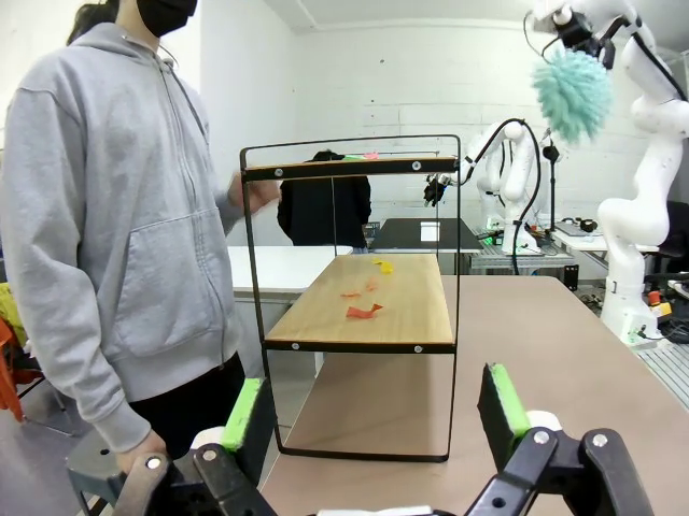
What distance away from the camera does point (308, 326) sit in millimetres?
432

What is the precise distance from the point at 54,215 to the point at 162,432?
384 millimetres

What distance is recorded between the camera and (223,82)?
2087 mm

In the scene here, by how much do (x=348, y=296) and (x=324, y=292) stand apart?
37 mm

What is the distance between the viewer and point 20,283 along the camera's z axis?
31.8 centimetres

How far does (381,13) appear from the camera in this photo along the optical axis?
3.07m

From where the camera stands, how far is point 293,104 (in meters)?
3.45

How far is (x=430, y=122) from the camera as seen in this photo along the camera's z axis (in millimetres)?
3429

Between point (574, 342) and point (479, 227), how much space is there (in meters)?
2.44

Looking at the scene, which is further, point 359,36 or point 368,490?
point 359,36

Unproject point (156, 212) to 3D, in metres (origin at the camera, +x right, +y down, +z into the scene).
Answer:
(-0.262, -0.072, 0.497)

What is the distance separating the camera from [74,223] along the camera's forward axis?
39.2 cm

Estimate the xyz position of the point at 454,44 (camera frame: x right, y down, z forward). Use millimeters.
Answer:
(1038, -2079, 3192)

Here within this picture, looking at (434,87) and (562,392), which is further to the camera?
(434,87)

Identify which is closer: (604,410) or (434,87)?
(604,410)

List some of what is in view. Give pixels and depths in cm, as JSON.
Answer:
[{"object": "grey hoodie", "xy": [109, 215], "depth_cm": 42.8}]

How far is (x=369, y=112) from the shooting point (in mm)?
3494

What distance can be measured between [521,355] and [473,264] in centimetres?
150.0
